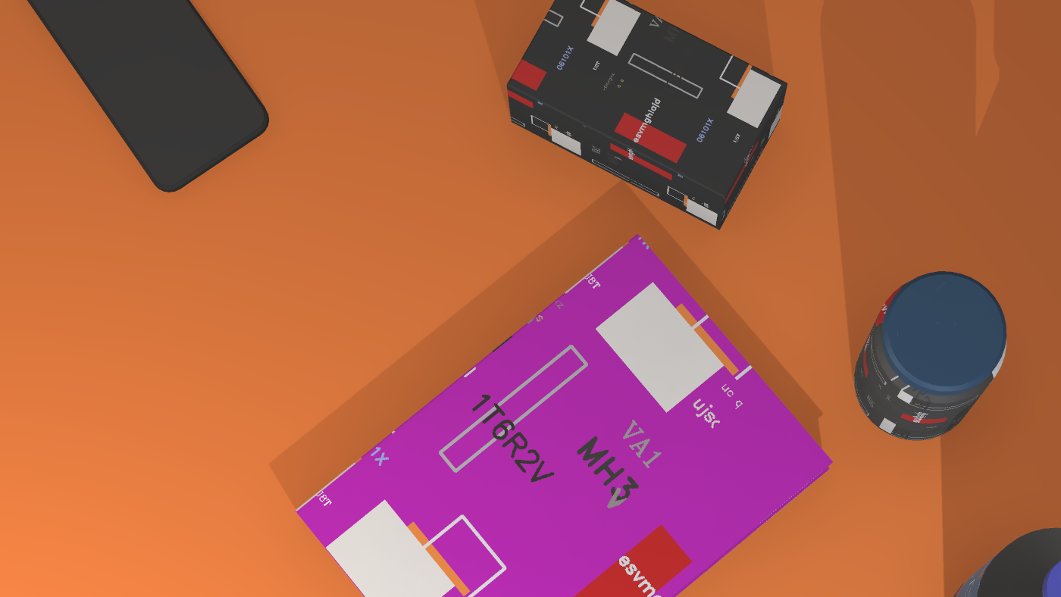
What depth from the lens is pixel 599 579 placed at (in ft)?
4.518

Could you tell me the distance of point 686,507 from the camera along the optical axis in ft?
4.539

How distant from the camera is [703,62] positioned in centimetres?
138.5

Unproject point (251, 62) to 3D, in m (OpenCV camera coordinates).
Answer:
(-0.149, -0.127, 1.465)

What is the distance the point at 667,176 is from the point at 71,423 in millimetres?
337

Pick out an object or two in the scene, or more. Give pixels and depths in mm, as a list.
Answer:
- jar (930,355): 1282 mm
- box (646,103): 1381 mm

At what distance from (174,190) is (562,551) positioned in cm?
28.4

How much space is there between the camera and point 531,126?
4.721 ft

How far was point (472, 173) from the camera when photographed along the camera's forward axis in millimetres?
1449

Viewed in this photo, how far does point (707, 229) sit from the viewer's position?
4.721ft

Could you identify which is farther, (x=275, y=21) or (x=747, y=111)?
(x=275, y=21)

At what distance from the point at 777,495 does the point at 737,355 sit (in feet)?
0.246

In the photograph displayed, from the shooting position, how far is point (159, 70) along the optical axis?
145.7 cm

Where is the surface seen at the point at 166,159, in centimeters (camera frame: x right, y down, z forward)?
(-19.3, -7.4, 144.7)

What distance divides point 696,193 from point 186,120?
0.277m

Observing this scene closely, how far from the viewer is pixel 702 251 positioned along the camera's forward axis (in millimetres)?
1436
